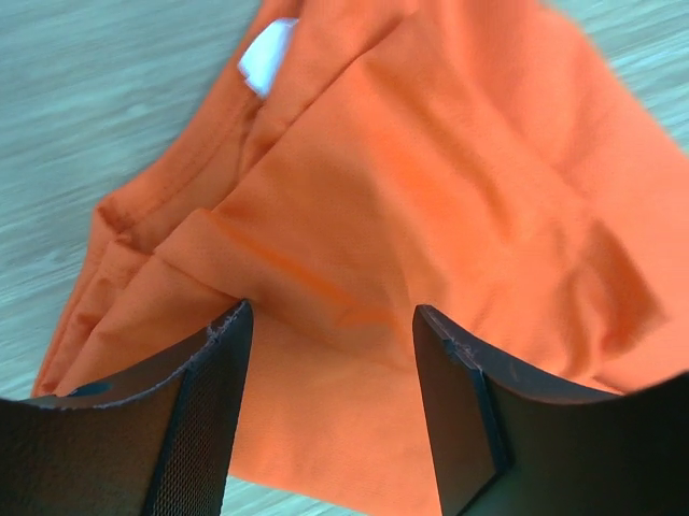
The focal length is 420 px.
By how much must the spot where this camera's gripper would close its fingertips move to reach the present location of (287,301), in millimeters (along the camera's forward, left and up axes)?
(9, 18, 3)

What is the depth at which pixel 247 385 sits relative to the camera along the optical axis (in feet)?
0.545

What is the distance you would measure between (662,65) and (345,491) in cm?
23.7

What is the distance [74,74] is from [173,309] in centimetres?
8.4

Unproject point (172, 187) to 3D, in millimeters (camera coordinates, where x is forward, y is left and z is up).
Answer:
(148, 61, 26)

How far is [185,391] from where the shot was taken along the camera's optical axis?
0.084 metres

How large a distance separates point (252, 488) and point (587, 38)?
0.775 ft

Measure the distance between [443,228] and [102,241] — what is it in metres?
0.126

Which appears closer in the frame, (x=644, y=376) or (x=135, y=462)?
(x=135, y=462)

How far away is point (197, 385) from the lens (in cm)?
9.0

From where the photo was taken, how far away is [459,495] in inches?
3.85

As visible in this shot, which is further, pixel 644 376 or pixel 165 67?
pixel 644 376

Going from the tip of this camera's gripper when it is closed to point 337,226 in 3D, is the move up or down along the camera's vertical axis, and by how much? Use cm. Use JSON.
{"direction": "up", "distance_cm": 3.1}

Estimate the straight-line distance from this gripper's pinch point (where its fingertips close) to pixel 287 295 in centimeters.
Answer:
2.0

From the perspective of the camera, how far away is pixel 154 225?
150mm

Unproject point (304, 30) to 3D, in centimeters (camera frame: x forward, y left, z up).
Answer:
(15.0, 1.5, 8.2)

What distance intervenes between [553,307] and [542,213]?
45 mm

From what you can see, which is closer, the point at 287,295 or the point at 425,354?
the point at 425,354

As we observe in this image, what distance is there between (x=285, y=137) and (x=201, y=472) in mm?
109

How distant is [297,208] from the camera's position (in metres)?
0.157

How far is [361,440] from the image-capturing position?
0.183m

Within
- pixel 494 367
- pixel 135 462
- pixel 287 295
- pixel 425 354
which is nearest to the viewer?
pixel 135 462

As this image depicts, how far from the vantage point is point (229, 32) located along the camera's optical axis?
145mm

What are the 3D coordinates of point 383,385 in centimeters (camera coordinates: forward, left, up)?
(18.1, -1.6, -5.4)

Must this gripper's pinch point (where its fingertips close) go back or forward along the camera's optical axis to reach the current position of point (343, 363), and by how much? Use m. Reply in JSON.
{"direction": "forward", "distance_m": 0.026}

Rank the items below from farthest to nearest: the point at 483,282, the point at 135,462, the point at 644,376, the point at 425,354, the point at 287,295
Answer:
the point at 644,376 → the point at 483,282 → the point at 287,295 → the point at 425,354 → the point at 135,462

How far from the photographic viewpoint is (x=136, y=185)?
0.478ft
